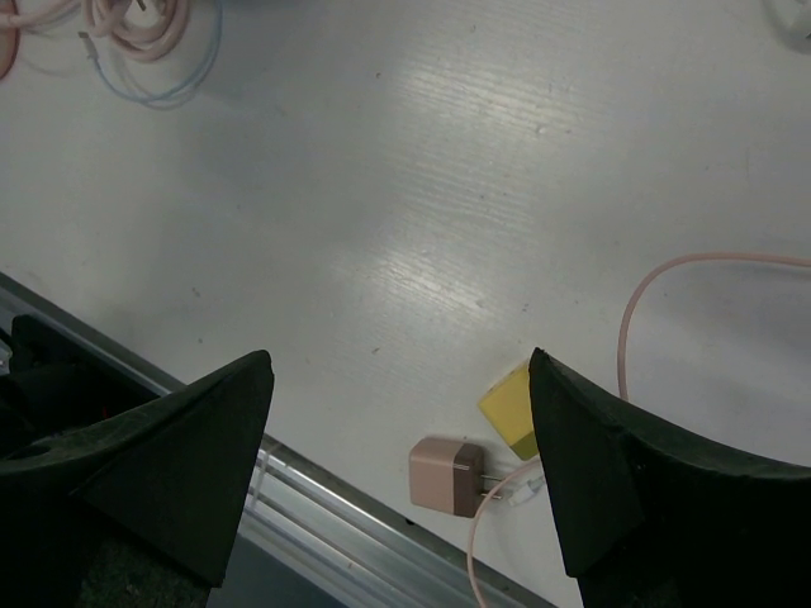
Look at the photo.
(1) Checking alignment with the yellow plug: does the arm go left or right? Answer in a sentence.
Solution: From the hand's current position, the yellow plug is to the right.
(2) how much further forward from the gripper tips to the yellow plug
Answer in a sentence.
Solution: The fingertips would draw even with the yellow plug after a forward move of 60 millimeters.
